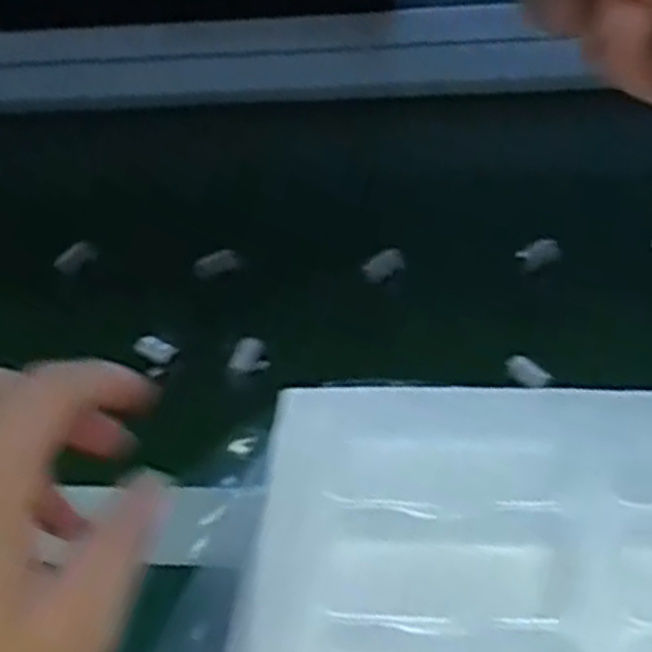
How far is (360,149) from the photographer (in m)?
0.62

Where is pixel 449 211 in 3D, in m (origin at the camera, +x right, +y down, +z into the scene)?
(0.076, -0.070, 0.594)

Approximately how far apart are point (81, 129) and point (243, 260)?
0.17 m

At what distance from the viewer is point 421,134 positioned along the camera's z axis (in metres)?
0.63

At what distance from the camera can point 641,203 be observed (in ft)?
1.85

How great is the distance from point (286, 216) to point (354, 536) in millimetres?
276

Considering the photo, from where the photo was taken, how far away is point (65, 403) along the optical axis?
292mm

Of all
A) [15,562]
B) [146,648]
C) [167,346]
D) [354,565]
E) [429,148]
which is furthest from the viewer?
[429,148]

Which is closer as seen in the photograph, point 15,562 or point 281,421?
point 15,562

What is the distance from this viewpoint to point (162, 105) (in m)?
0.66

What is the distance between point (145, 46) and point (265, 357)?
25.6 cm

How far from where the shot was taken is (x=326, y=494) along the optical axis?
1.206 feet

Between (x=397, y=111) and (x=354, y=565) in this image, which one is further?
(x=397, y=111)

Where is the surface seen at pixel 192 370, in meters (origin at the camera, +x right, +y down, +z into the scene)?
(-0.073, 0.024, 0.543)

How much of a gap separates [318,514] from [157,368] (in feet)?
0.70

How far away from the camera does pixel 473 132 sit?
622 millimetres

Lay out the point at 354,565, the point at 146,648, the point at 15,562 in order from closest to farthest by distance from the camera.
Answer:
the point at 15,562, the point at 354,565, the point at 146,648

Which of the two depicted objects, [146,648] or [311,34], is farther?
[311,34]

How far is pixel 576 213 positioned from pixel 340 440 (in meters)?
0.27

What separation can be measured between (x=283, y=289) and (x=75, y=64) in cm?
23.4

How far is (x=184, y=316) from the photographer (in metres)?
0.56

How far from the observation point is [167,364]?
544 millimetres

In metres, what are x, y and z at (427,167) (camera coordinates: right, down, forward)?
(0.064, -0.100, 0.612)
